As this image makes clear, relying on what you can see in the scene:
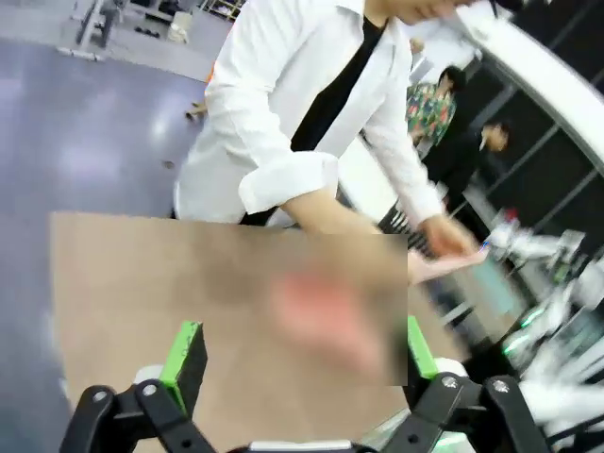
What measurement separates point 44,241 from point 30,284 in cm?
25.2

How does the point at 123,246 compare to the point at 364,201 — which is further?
the point at 364,201

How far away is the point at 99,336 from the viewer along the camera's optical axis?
485mm

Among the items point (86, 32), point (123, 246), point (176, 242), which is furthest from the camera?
point (86, 32)

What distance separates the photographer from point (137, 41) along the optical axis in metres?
3.129

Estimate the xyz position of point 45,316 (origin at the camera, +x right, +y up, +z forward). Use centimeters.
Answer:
(-109.0, -36.0, 114.1)

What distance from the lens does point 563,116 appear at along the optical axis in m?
2.954

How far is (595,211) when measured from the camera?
9.205ft

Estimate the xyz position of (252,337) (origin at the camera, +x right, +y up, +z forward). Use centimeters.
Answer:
(-10.0, -21.7, 67.8)

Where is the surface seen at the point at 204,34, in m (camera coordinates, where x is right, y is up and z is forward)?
(-1.470, 3.008, 4.459)

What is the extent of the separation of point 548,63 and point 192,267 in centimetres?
443.8

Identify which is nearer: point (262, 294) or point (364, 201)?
point (262, 294)

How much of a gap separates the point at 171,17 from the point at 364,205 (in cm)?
415.6

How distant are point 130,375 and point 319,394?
0.387 m

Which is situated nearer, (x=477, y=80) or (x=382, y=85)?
(x=382, y=85)

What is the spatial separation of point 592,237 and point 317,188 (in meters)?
3.972

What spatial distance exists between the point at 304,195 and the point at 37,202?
1.619m

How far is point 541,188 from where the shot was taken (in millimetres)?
3313

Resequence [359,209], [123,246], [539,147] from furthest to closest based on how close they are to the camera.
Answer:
[539,147] → [359,209] → [123,246]

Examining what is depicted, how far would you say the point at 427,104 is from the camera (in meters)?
2.541

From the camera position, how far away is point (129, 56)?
9.295 ft

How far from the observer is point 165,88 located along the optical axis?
9.317ft

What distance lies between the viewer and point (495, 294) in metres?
2.096
